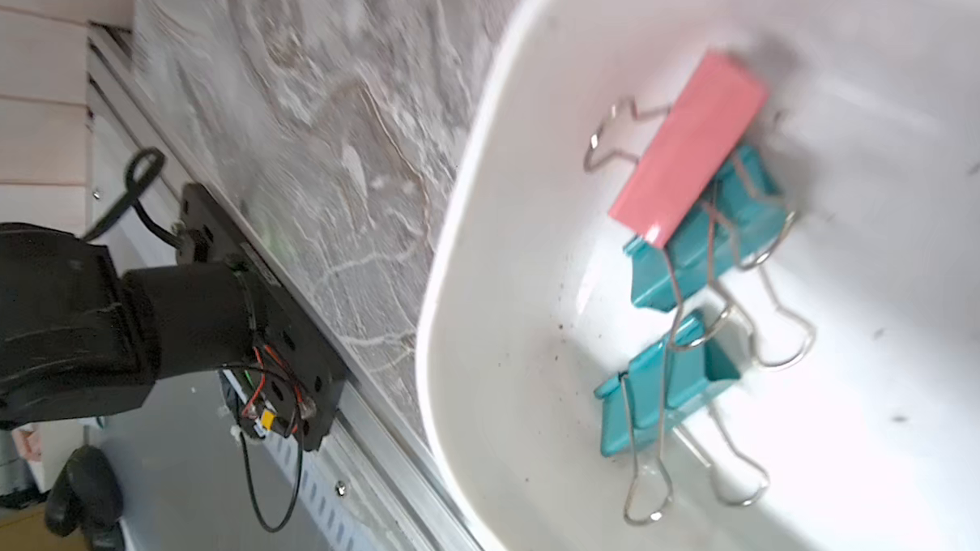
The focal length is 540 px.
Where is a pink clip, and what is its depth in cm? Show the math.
Location: (712, 113)
Edges: (657, 129), (717, 168)
Apparent size = sqrt((717 - 657)^2 + (168 - 129)^2) = 72 px
Physical size ≈ 1.9 cm
Distance = focal length * physical size / apparent size = 540 * 1.9 / 72 = 14.2 cm
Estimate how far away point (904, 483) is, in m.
0.153
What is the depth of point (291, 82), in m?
0.300
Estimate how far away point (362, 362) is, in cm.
30.5
